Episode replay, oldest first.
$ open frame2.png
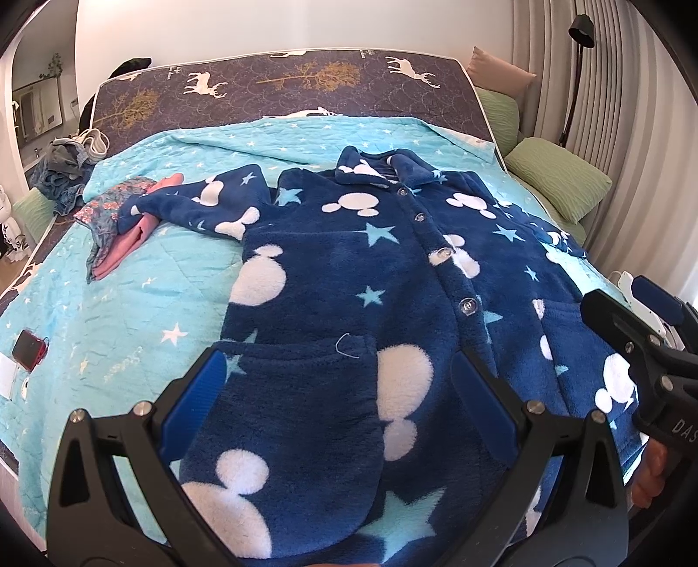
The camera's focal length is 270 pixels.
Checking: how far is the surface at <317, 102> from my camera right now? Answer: 89.5 centimeters
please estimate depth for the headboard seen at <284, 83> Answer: 90.7 centimeters
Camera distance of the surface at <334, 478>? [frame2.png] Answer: 11.4 centimeters
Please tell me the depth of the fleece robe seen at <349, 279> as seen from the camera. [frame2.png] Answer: 24.2 centimeters
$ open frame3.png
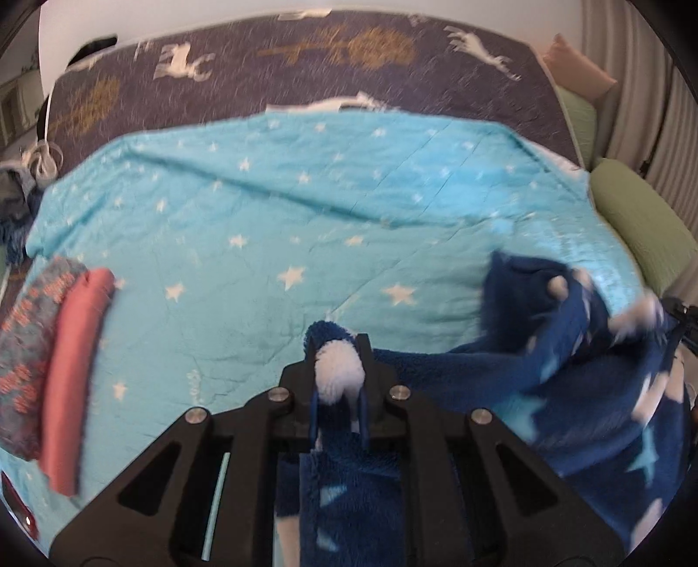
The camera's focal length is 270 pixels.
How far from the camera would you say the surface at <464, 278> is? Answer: 23.4 centimeters
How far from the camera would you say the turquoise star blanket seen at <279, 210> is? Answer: 40.4 centimeters
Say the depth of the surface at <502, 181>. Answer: 48.2 centimeters
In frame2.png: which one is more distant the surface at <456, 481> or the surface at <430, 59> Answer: the surface at <430, 59>
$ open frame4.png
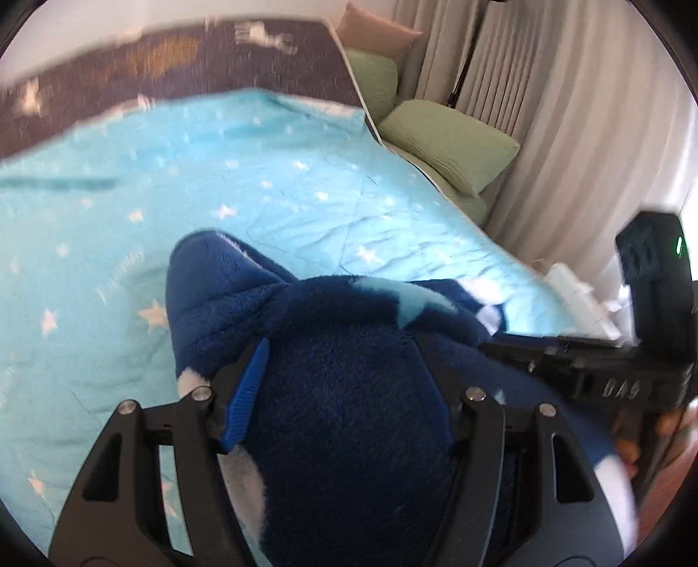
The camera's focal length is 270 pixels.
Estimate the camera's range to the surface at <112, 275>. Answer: 17.0 centimeters
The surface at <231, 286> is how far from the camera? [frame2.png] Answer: 25.9 centimeters
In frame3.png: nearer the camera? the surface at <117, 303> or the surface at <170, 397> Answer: the surface at <170, 397>
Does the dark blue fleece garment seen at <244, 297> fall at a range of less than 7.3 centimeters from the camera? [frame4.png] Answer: no
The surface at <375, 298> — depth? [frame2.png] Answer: 22.8 centimeters
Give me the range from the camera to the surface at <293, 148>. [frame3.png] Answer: 44.4 centimeters
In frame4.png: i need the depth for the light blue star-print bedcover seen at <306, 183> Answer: 34.7 centimeters
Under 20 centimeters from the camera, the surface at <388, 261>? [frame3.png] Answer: no
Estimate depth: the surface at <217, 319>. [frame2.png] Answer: 22.6 centimeters
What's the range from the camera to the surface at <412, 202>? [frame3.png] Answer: 43.5 centimeters
